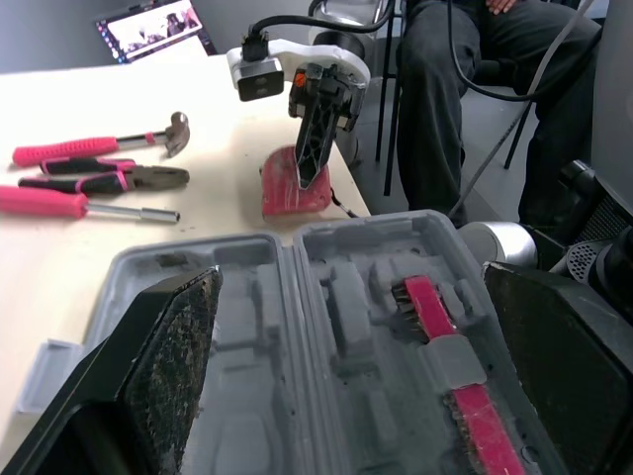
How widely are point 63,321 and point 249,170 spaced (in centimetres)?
20.5

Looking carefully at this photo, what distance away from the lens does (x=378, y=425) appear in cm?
19.0

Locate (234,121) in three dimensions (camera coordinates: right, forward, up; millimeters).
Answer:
(-101, 463, 142)

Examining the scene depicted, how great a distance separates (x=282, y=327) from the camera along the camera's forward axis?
228 millimetres

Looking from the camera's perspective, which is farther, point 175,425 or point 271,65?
point 271,65

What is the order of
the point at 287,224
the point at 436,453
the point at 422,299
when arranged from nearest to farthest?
the point at 436,453, the point at 422,299, the point at 287,224

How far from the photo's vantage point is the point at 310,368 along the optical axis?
8.22 inches

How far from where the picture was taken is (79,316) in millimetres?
253

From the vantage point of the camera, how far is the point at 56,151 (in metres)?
0.39

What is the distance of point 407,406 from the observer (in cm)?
19.7

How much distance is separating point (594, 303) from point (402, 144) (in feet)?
3.37

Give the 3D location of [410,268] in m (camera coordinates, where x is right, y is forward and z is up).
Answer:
(0.061, 0.258, -0.019)

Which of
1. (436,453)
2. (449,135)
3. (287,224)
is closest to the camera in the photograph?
(436,453)

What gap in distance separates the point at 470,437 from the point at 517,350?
108 mm

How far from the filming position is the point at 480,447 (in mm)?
169

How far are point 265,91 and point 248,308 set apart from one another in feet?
0.52

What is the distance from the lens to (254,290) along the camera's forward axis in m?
0.25

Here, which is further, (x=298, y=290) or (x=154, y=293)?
(x=298, y=290)

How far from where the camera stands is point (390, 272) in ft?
0.83

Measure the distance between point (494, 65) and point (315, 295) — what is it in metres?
1.04

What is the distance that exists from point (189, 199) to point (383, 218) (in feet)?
0.59

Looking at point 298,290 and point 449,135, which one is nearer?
point 298,290

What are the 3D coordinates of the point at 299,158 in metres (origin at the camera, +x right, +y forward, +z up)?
(-0.015, 0.295, 0.062)
